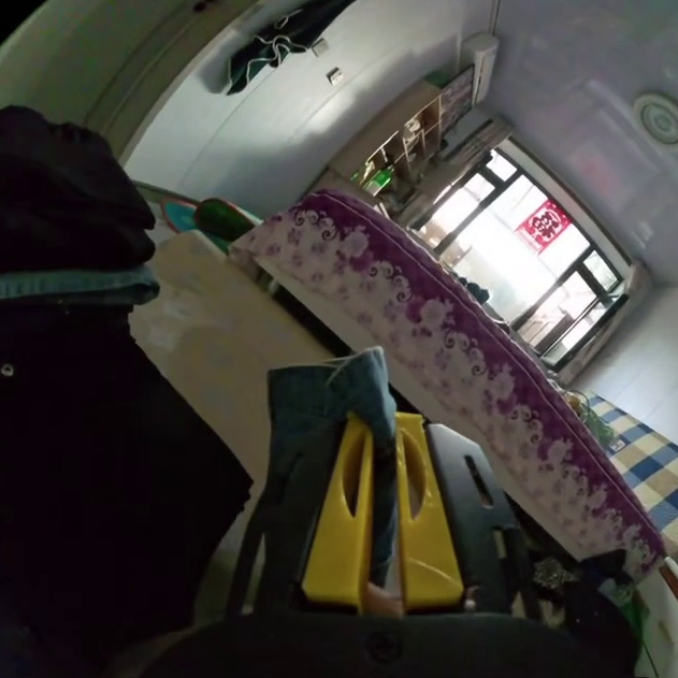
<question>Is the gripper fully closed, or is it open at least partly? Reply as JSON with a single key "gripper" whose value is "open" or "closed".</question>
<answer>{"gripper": "open"}</answer>
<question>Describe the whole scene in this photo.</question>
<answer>The photo shows a dim, tilted view of a lived-in room, with a gripper holding fabric in the foreground and dark clothing on the left. A long piece covered in floral fabric stretches across the middle, with shelves along the wall behind it. Daylight comes through a big window that has a red decoration on it.</answer>
<question>The spot at column 651, row 451 or the spot at column 543, row 399, farther from camera?</question>
<answer>the spot at column 651, row 451</answer>
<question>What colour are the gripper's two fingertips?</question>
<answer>The gripper's fingertips are yellow.</answer>
<question>If I'm looking through this camera, how far away is the spot at column 652, row 452? In m, please. Round it.</question>
<answer>roughly 1.8 meters</answer>
<question>Need depth of the spot at column 523, row 431 from the camera. In m, please. Round it.</question>
<answer>roughly 1.3 meters</answer>
<question>distance the purple floral mattress at column 456, row 336 and the spot at column 523, row 431
In m, please. Round it.</question>
<answer>roughly 0.6 meters</answer>
